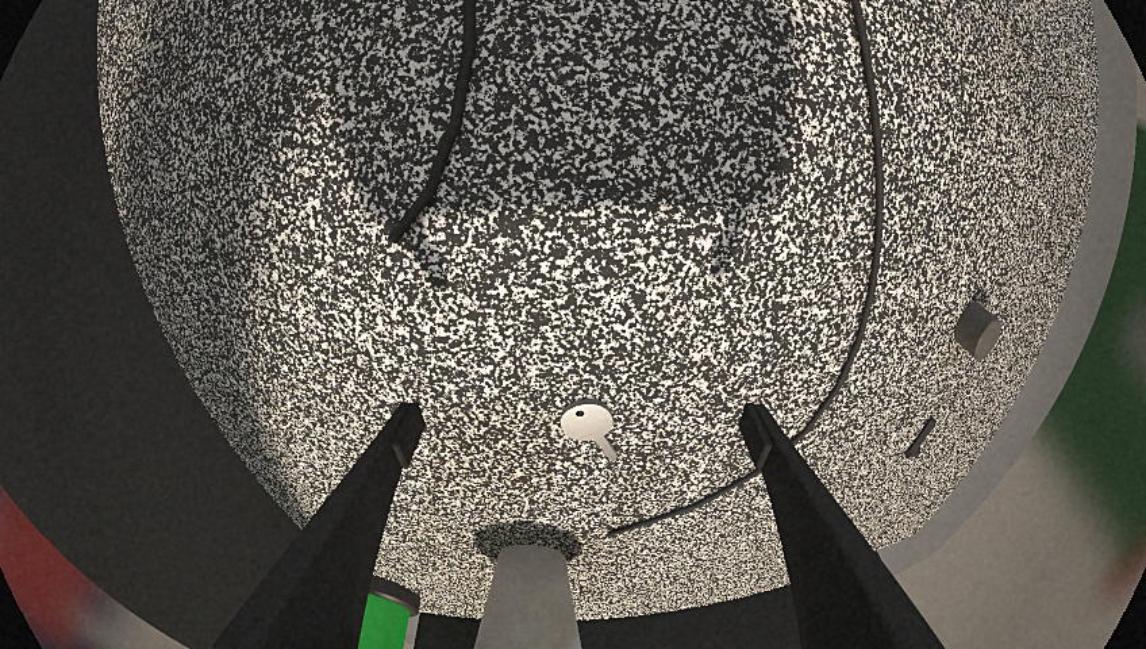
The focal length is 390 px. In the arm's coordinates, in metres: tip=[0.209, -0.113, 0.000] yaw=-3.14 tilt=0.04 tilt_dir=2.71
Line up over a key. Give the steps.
Key: at (589, 423)
Spot straight below the gripper: (576, 325)
Gap right in the image ≈ 0.006 m
Gap up in the image ≈ -0.051 m
Image right, in the arm's axes = (cos(yaw), sin(yaw)) = (cos(-3.14), sin(-3.14)) = (-1.000, -0.002)
Image up, in the arm's axes = (-sin(yaw), cos(yaw)) = (0.002, -1.000)
Move = gap right · image right + gap up · image up = 0.006 · (-1.000, -0.002) + (-0.051) · (0.002, -1.000) = (-0.006, 0.051) m
Target = tip + move = (0.209, -0.113) + (-0.006, 0.051) = (0.203, -0.062) m
Distance to move = √((-0.006)² + 0.051²) = 0.051 m
Lined up before the move (within 0.02 m)? 0.051 ≥ 0.02, so no
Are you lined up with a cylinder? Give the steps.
Cylinder: at (977, 330)
Spot straight below the gripper: (576, 325)
Gap right in the image ≈ 0.240 m
Gap up in the image ≈ 0.002 m
Image right, in the arm's axes = (cos(yaw), sin(yaw)) = (cos(-3.14), sin(-3.14)) = (-1.000, -0.002)
Image up, in the arm's axes = (-sin(yaw), cos(yaw)) = (0.002, -1.000)
Move = gap right · image right + gap up · image up = 0.240 · (-1.000, -0.002) + 0.002 · (0.002, -1.000) = (-0.240, -0.002) m
Target = tip + move = (0.209, -0.113) + (-0.240, -0.002) = (-0.031, -0.115) m
Distance to move = √((-0.240)² + (-0.002)²) = 0.240 m
Lined up (within 0.02 m)? 0.240 ≥ 0.02, so no
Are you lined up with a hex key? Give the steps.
Hex key: at (919, 438)
Spot straight below the gripper: (576, 325)
Gap right in the image ≈ 0.270 m
Gap up in the image ≈ -0.107 m
Image right, in the arm's axes = (cos(yaw), sin(yaw)) = (cos(-3.14), sin(-3.14)) = (-1.000, -0.002)
Image up, in the arm's axes = (-sin(yaw), cos(yaw)) = (0.002, -1.000)
Move = gap right · image right + gap up · image up = 0.270 · (-1.000, -0.002) + (-0.107) · (0.002, -1.000) = (-0.270, 0.106) m
Target = tip + move = (0.209, -0.113) + (-0.270, 0.106) = (-0.061, -0.007) m
Distance to move = √((-0.270)² + 0.106²) = 0.290 m
Lined up (within 0.02 m)? 0.290 ≥ 0.02, so no
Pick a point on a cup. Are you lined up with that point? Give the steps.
Cup: at (529, 602)
Spot straight below the gripper: (576, 325)
Gap right in the image ≈ -0.032 m
Gap up in the image ≈ -0.177 m
Image right, in the arm's axes = (cos(yaw), sin(yaw)) = (cos(-3.14), sin(-3.14)) = (-1.000, -0.002)
Image up, in the arm's axes = (-sin(yaw), cos(yaw)) = (0.002, -1.000)
Move = gap right · image right + gap up · image up = -0.032 · (-1.000, -0.002) + (-0.177) · (0.002, -1.000) = (0.032, 0.177) m
Target = tip + move = (0.209, -0.113) + (0.032, 0.177) = (0.241, 0.064) m
Distance to move = √(0.032² + 0.177²) = 0.180 m
Lined up (within 0.02 m)? 0.180 ≥ 0.02, so no
